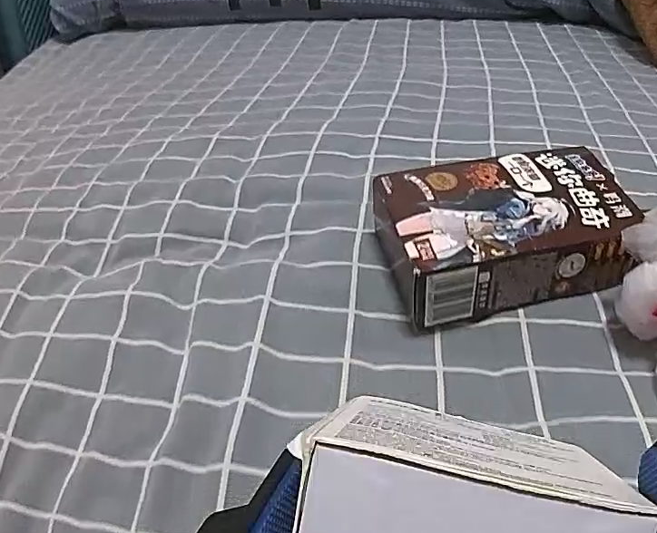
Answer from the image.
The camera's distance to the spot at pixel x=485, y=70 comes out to 63.4 centimeters.
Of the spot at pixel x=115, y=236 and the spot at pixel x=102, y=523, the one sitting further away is the spot at pixel x=115, y=236.
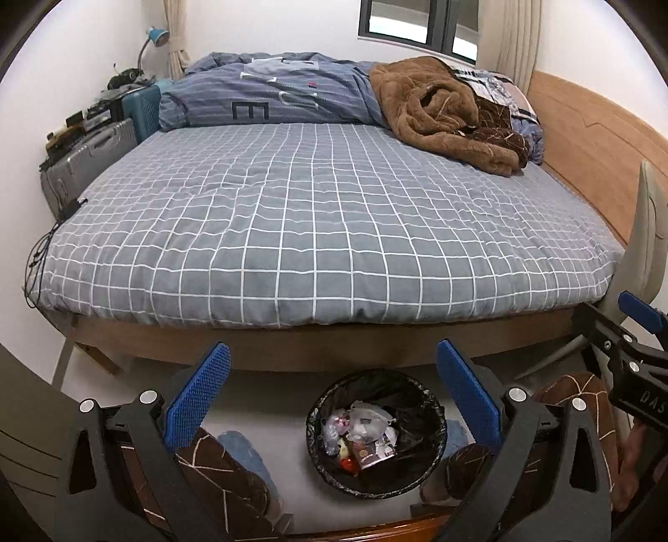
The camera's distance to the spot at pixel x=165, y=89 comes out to 76.7 centimeters.
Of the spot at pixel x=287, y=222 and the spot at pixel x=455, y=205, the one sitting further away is the spot at pixel x=455, y=205.
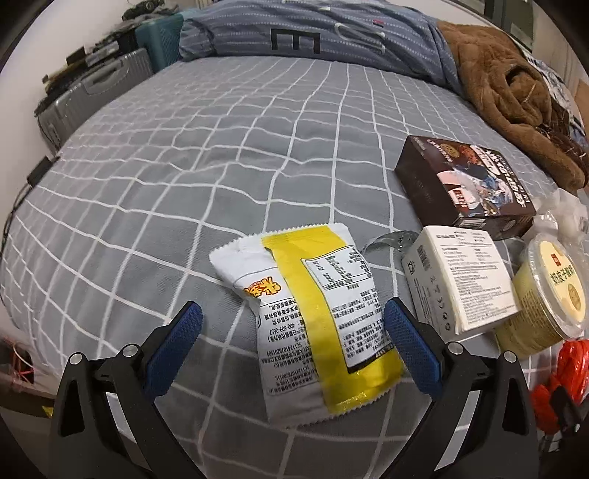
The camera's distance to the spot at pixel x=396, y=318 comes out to 9.3 centimeters.
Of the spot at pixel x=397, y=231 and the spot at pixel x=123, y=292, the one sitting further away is the spot at pixel x=397, y=231.
